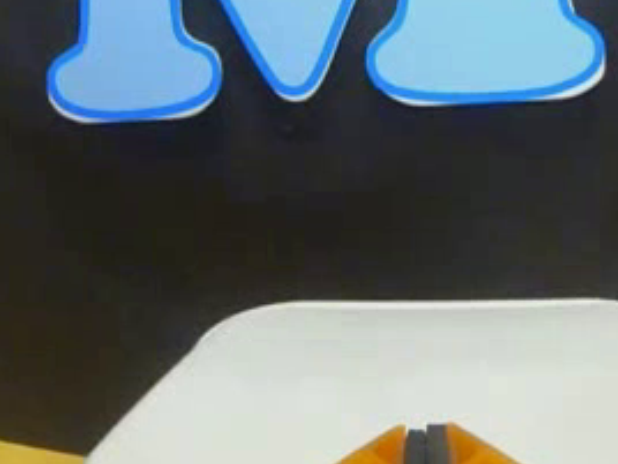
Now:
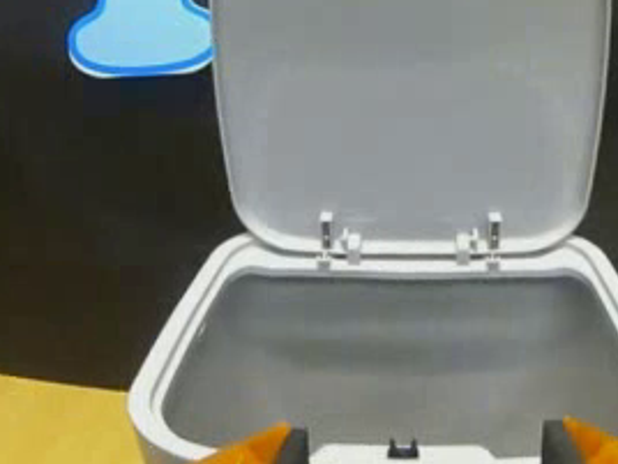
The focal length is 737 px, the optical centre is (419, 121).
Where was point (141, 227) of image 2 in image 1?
[137, 285]
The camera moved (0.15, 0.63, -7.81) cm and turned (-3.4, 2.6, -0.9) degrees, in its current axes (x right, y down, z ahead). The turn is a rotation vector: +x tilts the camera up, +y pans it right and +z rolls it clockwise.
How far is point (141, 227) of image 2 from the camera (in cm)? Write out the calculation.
Match in image 1: (137, 285)
Lens distortion: too large to triangulate
Depth by eye ≈ 55.8 cm
